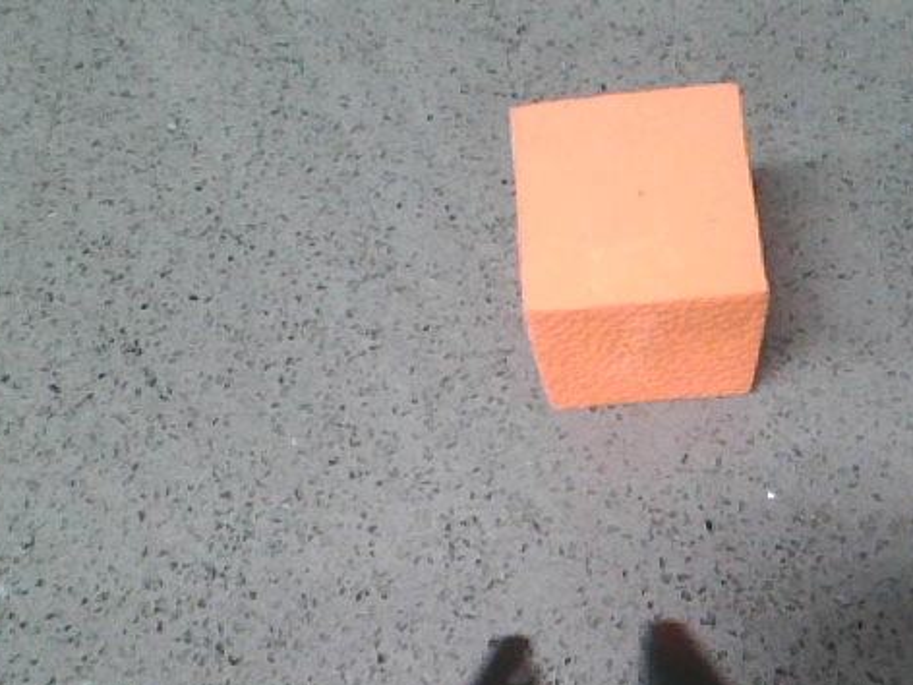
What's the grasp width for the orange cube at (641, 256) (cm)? 5.8 cm
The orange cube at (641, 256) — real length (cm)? 8.3 cm
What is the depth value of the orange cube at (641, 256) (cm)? 22.9 cm
